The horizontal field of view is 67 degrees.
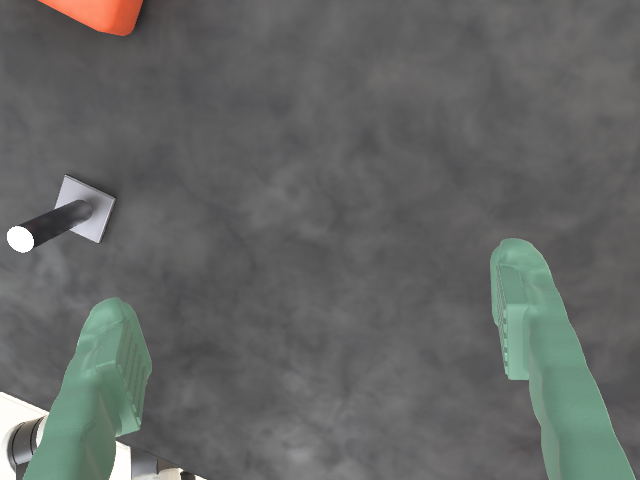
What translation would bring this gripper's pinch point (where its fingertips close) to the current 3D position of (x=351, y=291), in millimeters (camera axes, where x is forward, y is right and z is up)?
(274, 31, -24)

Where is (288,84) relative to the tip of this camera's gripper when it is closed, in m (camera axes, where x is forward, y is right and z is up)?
(0.220, -0.024, 0.152)

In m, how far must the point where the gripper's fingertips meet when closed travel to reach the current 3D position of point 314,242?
0.262

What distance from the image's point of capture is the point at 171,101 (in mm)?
404

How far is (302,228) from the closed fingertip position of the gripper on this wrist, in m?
0.260

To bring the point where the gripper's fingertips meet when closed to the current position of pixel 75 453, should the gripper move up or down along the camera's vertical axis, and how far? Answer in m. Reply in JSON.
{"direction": "down", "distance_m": 0.023}

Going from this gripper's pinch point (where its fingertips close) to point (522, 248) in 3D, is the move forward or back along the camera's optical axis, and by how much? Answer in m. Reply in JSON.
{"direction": "back", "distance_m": 0.021}

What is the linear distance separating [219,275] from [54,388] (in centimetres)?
22.7

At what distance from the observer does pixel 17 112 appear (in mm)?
415

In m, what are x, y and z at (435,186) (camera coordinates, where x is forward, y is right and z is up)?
(0.414, 0.099, 0.046)

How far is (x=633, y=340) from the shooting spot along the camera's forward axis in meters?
0.448

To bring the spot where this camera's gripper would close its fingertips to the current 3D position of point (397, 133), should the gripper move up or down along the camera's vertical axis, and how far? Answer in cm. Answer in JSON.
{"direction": "up", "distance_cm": 11.4}

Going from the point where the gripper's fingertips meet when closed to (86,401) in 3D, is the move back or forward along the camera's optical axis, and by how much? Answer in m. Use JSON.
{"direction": "back", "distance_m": 0.051}

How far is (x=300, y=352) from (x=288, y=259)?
0.321 feet

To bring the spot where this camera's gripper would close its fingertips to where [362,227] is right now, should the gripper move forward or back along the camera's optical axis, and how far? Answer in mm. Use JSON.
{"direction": "forward", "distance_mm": 254}

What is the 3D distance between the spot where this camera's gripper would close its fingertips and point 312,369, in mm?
320

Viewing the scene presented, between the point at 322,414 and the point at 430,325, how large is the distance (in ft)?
0.482

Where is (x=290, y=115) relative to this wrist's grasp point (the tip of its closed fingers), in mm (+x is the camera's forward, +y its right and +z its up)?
(227, -23, 129)

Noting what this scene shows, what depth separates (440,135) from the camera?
40.0cm

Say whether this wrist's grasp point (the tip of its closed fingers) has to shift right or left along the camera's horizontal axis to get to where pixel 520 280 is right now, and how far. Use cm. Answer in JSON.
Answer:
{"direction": "right", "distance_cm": 6.2}
